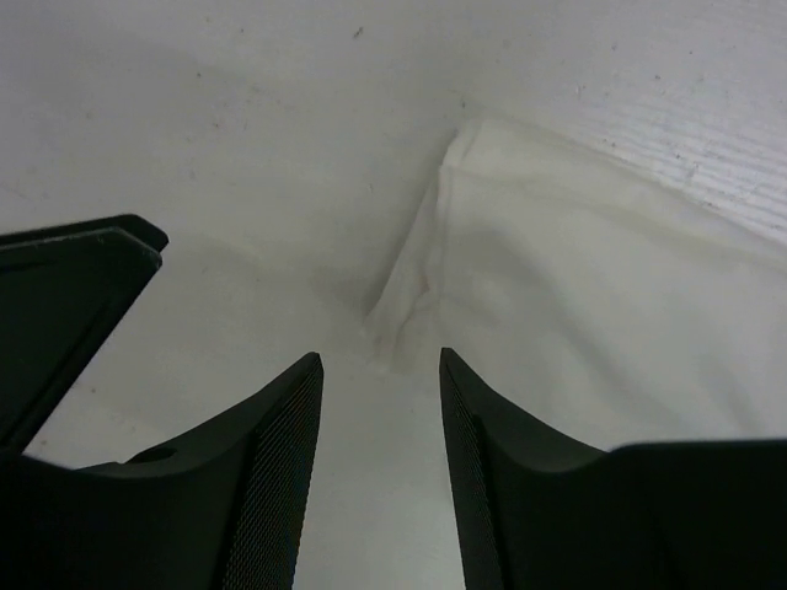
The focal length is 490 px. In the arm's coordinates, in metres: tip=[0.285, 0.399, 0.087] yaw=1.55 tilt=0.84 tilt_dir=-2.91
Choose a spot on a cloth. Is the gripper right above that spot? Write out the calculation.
Cloth: at (608, 301)
Where the gripper would land: (424, 333)
Error right in the picture: about 0.074 m
Error up in the picture: about 0.014 m
Picture right, in the arm's axes = (cos(yaw), sin(yaw)) = (cos(1.55), sin(1.55)) = (0.021, 1.000)
Picture up, in the arm's axes = (-sin(yaw), cos(yaw)) = (-1.000, 0.021)
Move = error right * picture right + error up * picture up = 0.074 * (0.021, 1.000) + 0.014 * (-1.000, 0.021) = (-0.012, 0.074) m
New position = tip + move = (0.285, 0.399) + (-0.012, 0.074) = (0.273, 0.473) m
Distance to move = sqrt((-0.012)^2 + 0.074^2) = 0.075 m
Lined up (within 0.02 m)? 0.075 >= 0.02, so no
